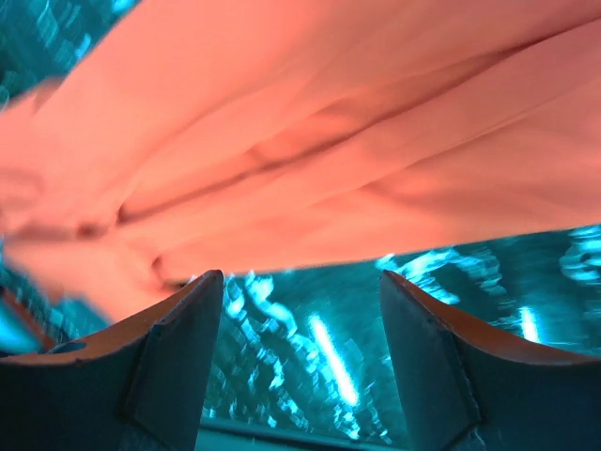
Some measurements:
**Question:** I'd like the distance from the camera to pixel column 160, row 181. Answer in centimeters.
**Answer:** 28.0

**Question:** What distance separates pixel column 52, row 309 from the camera? Answer in centimeters.
**Answer:** 51.1

**Question:** How far back from the lens is pixel column 262, row 52? Answer in centimeters.
**Answer:** 20.8

**Question:** Camera-wise, pixel column 348, row 321 or pixel column 409, row 213, which is closer?
**Answer:** pixel column 409, row 213

**Question:** Which one is farther, camera-wise: pixel column 541, row 224 or pixel column 135, row 225?
**Answer:** pixel column 135, row 225

